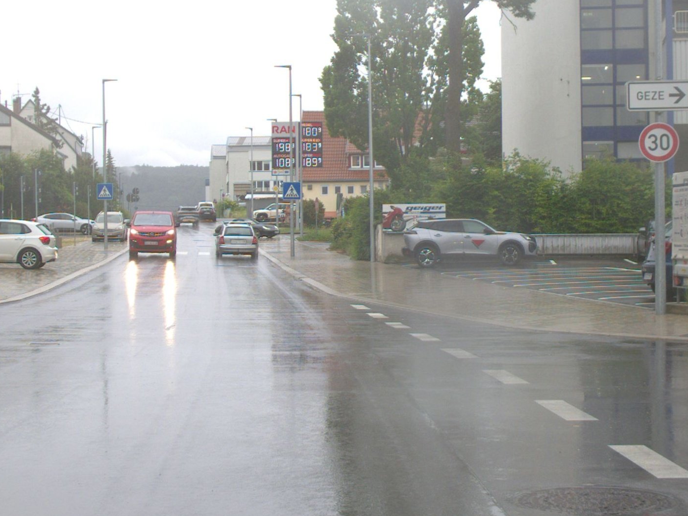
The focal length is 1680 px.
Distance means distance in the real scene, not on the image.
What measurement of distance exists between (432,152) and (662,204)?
53.4ft

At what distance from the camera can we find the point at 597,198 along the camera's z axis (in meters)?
58.1

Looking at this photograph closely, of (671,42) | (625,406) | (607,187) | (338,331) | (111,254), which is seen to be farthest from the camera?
(111,254)

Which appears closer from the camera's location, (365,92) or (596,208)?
(596,208)

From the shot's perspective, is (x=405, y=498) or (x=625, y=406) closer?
(x=405, y=498)

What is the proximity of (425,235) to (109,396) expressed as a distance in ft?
101

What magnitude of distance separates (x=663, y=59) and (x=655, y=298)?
3688 centimetres

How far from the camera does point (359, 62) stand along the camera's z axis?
70930 mm

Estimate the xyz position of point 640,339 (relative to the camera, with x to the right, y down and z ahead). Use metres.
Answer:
(3.99, 1.09, 22.71)

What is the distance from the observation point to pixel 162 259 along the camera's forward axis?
2682 inches

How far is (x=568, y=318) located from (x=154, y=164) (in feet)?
182

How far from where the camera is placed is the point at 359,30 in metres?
71.0

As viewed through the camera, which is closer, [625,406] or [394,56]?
[625,406]

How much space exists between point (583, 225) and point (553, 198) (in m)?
1.42

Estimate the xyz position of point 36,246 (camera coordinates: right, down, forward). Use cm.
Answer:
(-893, -34, 4868)

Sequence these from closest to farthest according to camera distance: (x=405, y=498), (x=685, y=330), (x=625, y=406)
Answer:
(x=405, y=498) → (x=685, y=330) → (x=625, y=406)

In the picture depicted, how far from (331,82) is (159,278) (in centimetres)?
1166

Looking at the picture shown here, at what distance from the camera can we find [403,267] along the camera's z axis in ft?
192

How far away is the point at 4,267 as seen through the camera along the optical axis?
48.5m

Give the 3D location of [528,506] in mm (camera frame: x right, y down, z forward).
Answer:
(982, 1317, 9007)

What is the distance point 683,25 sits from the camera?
200 ft

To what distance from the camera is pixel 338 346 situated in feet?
229

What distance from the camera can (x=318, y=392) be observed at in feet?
230
